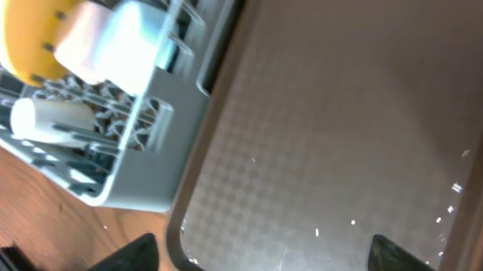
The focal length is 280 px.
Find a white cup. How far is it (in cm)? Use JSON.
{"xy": [37, 113], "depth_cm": 38.9}
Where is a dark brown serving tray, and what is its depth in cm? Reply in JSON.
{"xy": [368, 104], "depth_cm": 28.8}
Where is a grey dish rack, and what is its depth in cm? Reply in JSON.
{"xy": [121, 173], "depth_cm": 30.0}
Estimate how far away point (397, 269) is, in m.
0.076
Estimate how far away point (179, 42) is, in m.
0.318
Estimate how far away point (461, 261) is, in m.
0.231
